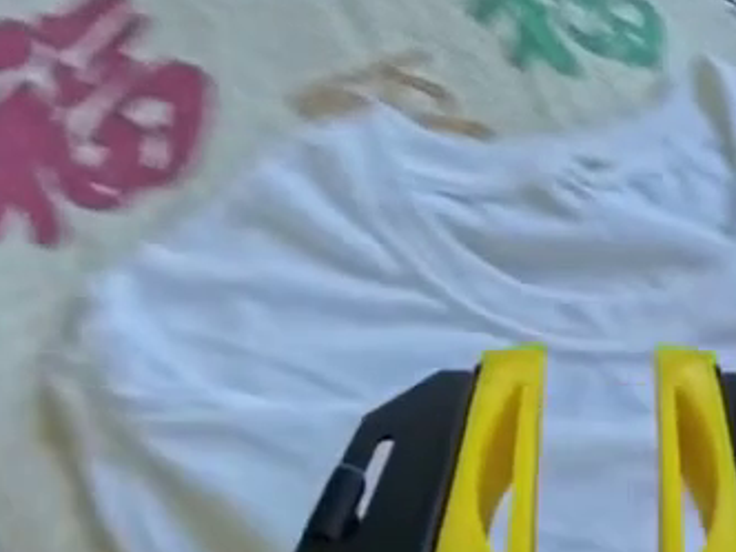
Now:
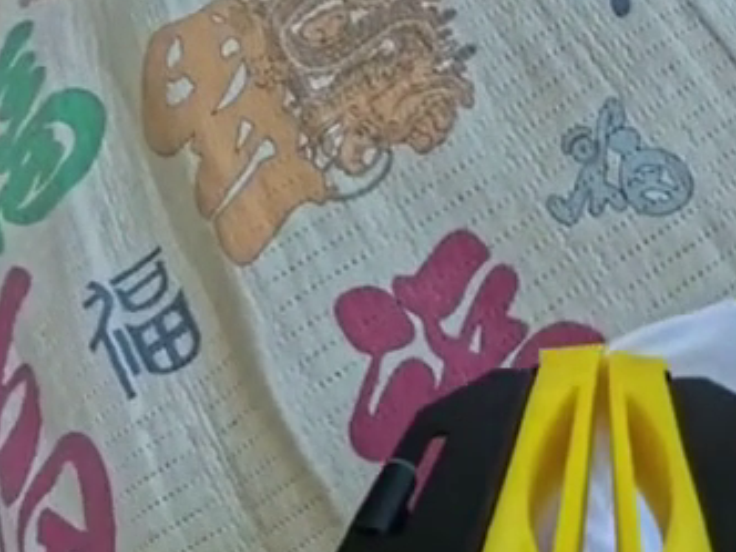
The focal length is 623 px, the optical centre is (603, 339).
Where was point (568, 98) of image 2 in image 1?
out of view
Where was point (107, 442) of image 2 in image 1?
out of view
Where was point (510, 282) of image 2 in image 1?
[136, 24]
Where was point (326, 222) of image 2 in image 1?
out of view
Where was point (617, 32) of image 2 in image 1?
out of view
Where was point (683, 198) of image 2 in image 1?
out of view
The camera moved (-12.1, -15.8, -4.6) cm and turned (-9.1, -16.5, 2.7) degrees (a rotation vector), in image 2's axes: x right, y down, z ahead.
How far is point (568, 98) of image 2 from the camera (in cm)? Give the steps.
Match in image 1: out of view, so can't triangulate
Estimated depth ~ 32.5 cm
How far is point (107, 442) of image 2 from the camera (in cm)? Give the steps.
Match in image 1: out of view, so can't triangulate
Estimated depth ~ 27.9 cm
